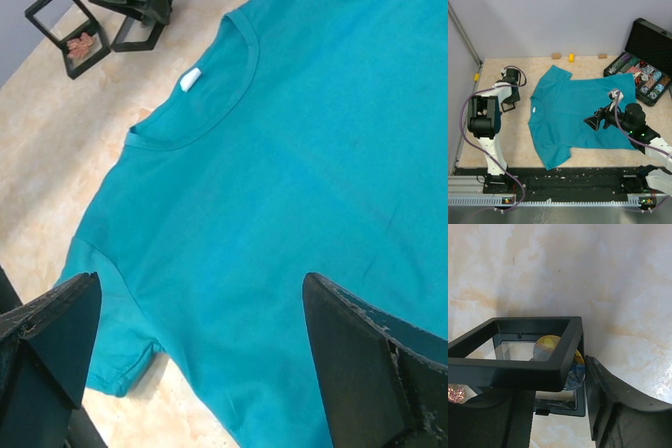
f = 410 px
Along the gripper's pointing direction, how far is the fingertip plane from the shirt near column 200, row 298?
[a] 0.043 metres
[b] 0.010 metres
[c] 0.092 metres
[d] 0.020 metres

c

